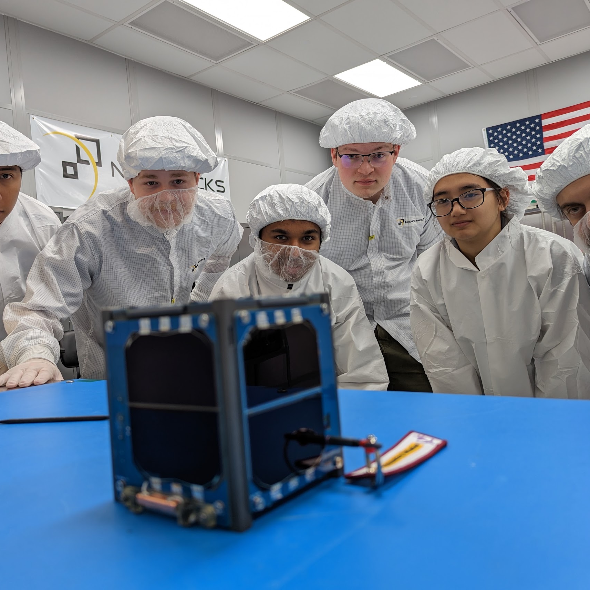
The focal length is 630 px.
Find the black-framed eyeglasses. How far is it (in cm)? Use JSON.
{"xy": [461, 200], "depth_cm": 132.9}
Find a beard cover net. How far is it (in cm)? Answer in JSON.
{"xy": [164, 208], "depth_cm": 145.4}
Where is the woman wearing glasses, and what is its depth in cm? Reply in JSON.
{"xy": [499, 291], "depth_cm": 128.6}
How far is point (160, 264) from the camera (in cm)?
152.3
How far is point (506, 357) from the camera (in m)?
1.271
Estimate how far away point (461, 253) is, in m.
1.327
